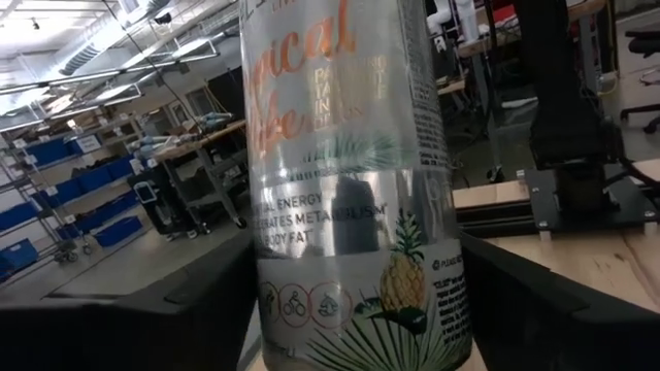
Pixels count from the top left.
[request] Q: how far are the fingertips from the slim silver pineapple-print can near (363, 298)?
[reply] It measures 1.4 in.
